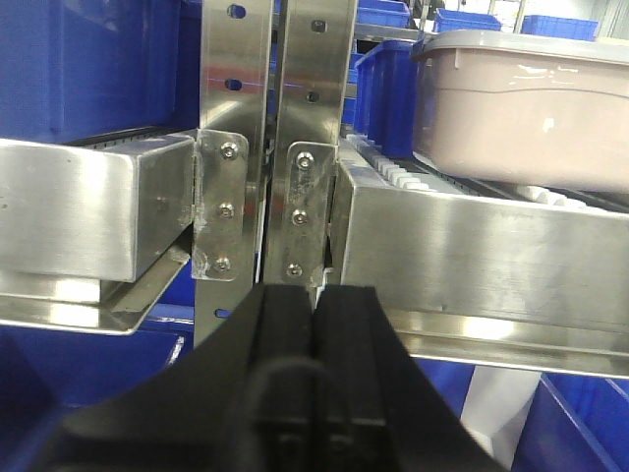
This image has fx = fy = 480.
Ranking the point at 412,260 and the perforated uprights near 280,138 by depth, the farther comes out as the perforated uprights near 280,138.
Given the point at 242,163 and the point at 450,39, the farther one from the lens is the point at 450,39.
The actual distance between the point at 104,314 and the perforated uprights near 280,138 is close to 18.3 cm.
